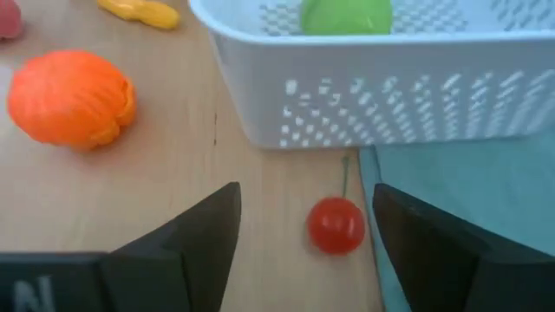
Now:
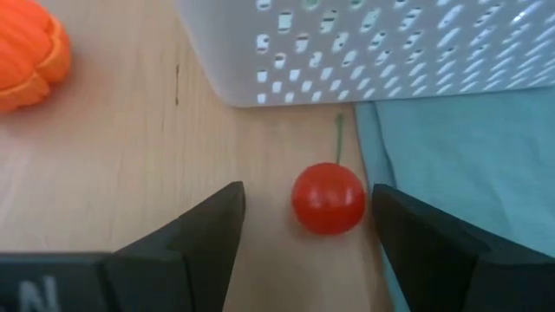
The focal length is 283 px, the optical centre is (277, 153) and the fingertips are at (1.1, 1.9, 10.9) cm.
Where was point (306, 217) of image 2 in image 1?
[318, 240]
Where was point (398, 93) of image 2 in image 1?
[393, 141]
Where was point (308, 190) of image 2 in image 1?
[320, 218]
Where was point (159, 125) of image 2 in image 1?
[201, 161]
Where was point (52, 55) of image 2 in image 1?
[126, 108]
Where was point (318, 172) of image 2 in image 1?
[328, 204]
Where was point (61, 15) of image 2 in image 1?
[129, 75]
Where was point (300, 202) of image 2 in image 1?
[313, 226]
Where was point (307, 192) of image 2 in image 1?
[319, 220]
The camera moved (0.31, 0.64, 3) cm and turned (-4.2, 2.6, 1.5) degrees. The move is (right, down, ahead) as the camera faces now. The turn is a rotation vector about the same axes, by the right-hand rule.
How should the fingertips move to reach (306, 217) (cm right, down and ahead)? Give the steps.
Same point in image 1: (318, 240)
Lens distortion: small
Corrected for the turn = (318, 240) rotated by (4.2, -2.6, -1.5) degrees = (306, 216)
Disparity in y = 216 - 217 = -1 px, too small to triangulate
Depth: about 9.8 cm
Right of the camera = (x - centre x) * depth / focal length = (306 - 277) * 9.8 / 283 = 1.0 cm
Down from the camera = (y - centre y) * depth / focal length = (217 - 153) * 9.8 / 283 = 2.2 cm
Offset = (right, down, depth) - fingertips = (1.0, 2.2, 9.8) - (1.1, 1.9, 10.9) = (-0.1, 0.3, -1.1) cm
If I closed now, would that point be between the fingertips? yes
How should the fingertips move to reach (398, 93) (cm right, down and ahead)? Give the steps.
Same point in image 1: (393, 141)
Lens distortion: small
Corrected for the turn = (393, 141) rotated by (4.2, -2.6, -1.5) degrees = (378, 118)
Disparity in y = 118 - 93 = 25 px
Pixels from centre = 118 - 153 = -35 px
Depth = (focal length * move down - pixels from centre * move ahead) / disparity = (283 * 0.64 - (-35) * 3) / 25 = (181.12 - (-105)) / 25 = 286.12 / 25 = 11.4 cm
Right of the camera = (x - centre x) * depth / focal length = (398 - 277) * 11.4 / 283 = 4.9 cm
Down from the camera = (y - centre y) * depth / focal length = (93 - 153) * 11.4 / 283 = -2.4 cm
Offset = (right, down, depth) - fingertips = (4.9, -2.4, 11.4) - (1.1, 1.9, 10.9) = (3.8, -4.3, 0.5) cm
If I closed now, would that point be between the fingertips? no
